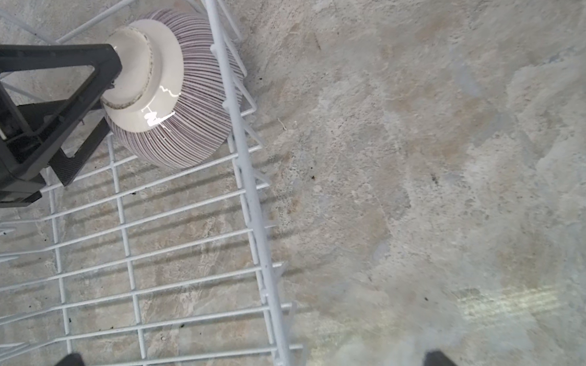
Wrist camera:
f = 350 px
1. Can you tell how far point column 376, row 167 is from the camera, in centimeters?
24.5 centimeters
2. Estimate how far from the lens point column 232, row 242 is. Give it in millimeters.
275 millimeters
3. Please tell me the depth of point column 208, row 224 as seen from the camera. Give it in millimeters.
282 millimeters
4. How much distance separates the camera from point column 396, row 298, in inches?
9.4 inches
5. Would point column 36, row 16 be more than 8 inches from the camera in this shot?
yes
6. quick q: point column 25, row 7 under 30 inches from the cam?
yes
